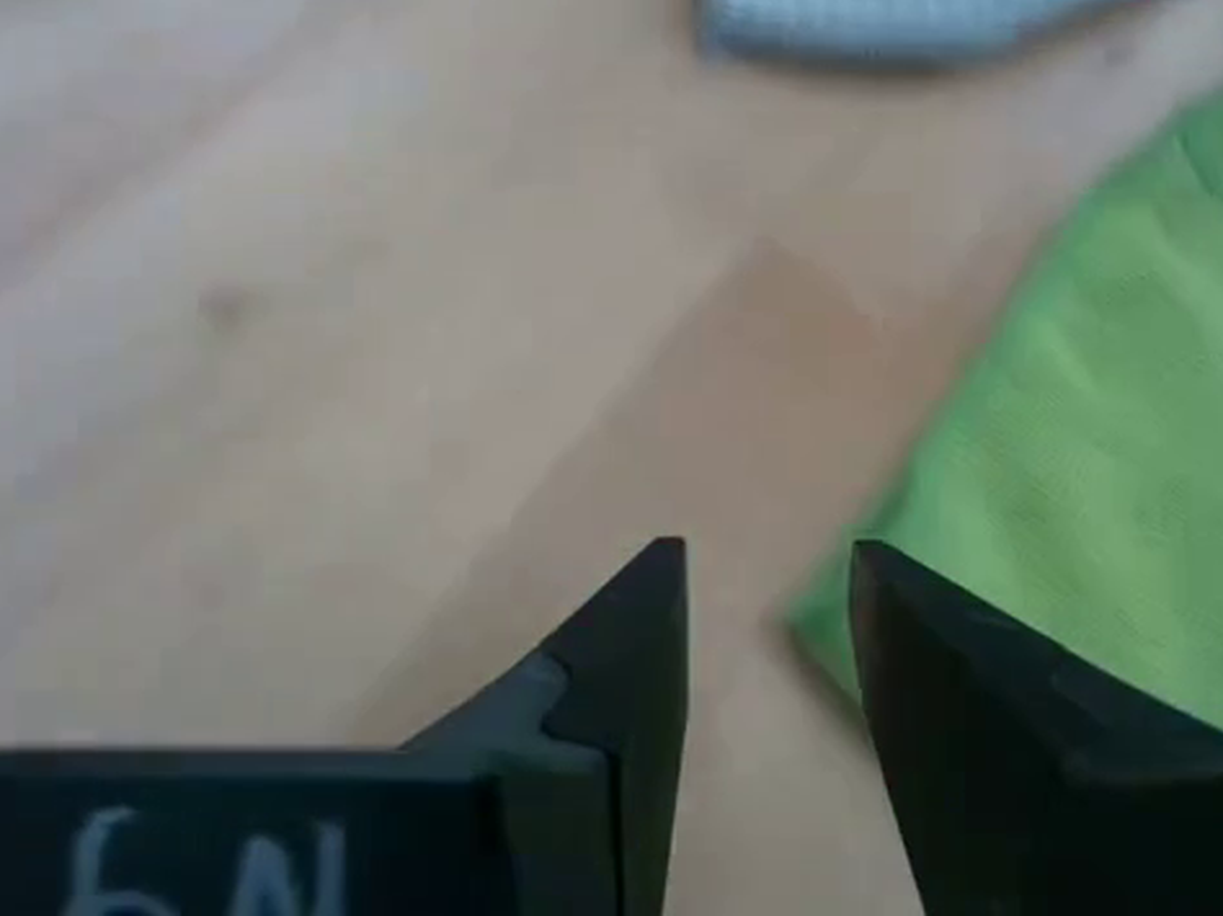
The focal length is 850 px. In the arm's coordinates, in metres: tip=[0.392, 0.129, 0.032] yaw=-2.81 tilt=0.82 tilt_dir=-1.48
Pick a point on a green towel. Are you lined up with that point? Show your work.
Green towel: at (1201, 481)
Going straight down, the gripper lands at: (683, 654)
Offset right in the image: about 0.116 m
Offset up in the image: about 0.042 m
Image right, in the arm's axes = (cos(yaw), sin(yaw)) = (cos(-2.81), sin(-2.81)) = (-0.946, -0.326)
Image up, in the arm's axes = (-sin(yaw), cos(yaw)) = (0.326, -0.946)
Move = offset right * image right + offset up * image up = 0.116 * (-0.946, -0.326) + 0.042 * (0.326, -0.946) = (-0.096, -0.078) m
Goal = tip + move = (0.392, 0.129) + (-0.096, -0.078) = (0.296, 0.051) m
Distance to move = sqrt((-0.096)^2 + (-0.078)^2) = 0.124 m
Lined up (within 0.02 m)? 0.124 >= 0.02, so no
